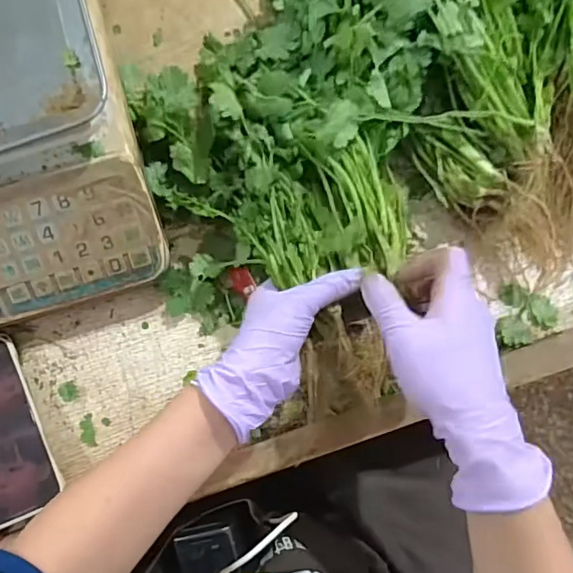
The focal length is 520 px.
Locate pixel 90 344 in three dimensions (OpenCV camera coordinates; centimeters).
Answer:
(-18.6, 5.7, 46.8)

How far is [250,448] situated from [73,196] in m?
0.251

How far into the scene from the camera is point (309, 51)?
512mm

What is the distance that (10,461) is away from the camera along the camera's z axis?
0.407 m

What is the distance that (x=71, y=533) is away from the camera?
293 mm

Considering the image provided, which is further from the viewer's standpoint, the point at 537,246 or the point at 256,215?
the point at 537,246

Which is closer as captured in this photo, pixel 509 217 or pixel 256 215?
pixel 256 215

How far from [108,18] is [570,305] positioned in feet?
1.648

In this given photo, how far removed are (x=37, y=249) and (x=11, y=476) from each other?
0.639 ft

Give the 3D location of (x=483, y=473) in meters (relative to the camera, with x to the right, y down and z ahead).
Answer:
(0.109, 0.109, 0.299)

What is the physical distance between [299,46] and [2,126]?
0.260 metres

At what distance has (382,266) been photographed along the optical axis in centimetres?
40.7

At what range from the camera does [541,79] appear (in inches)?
19.38

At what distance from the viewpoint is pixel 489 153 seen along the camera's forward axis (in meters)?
0.500

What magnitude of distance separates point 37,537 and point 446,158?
0.439m

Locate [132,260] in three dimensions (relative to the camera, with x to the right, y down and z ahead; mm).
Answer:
(-133, -17, 442)

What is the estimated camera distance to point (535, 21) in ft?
1.621

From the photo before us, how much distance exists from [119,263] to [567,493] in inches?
39.59

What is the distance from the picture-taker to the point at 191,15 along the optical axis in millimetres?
566

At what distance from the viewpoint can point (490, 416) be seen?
306 mm
